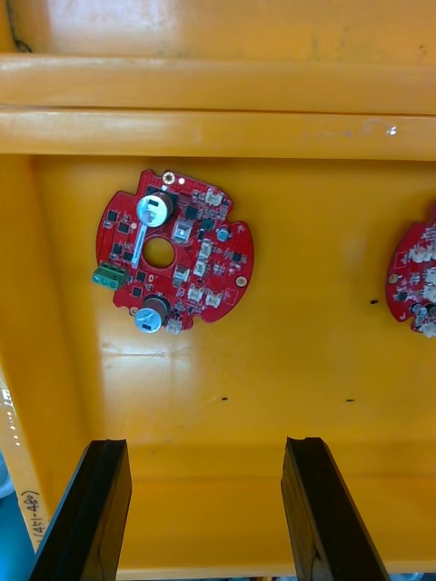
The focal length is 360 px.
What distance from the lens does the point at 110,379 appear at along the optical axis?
0.255 m

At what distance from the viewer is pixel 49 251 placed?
21.0 cm

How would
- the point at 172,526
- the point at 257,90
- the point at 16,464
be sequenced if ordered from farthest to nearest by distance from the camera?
the point at 172,526 → the point at 16,464 → the point at 257,90

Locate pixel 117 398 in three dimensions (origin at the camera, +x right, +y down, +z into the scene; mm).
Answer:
(-68, 87, 263)

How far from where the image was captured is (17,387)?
7.18 inches

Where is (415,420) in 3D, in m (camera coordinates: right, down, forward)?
(0.166, 0.112, 0.284)

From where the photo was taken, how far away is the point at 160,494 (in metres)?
0.297

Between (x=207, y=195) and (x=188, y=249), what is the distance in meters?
0.034

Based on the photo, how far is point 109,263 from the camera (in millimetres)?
211

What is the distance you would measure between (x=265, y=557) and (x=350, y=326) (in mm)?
183

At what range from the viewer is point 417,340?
248mm

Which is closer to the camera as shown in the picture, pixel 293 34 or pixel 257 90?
pixel 257 90

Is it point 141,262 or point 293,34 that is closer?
point 293,34

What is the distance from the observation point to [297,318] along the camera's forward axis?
0.236 meters

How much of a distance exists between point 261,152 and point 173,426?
22.3 cm

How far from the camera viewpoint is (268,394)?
0.872ft

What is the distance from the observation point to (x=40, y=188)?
0.642 ft

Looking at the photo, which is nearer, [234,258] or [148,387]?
[234,258]

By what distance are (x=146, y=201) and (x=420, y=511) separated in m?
0.328

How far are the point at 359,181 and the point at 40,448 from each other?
240mm

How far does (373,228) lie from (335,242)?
0.076 ft

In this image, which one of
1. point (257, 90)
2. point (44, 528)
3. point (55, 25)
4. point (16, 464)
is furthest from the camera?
point (44, 528)

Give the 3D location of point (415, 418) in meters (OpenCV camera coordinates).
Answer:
(0.165, 0.109, 0.282)
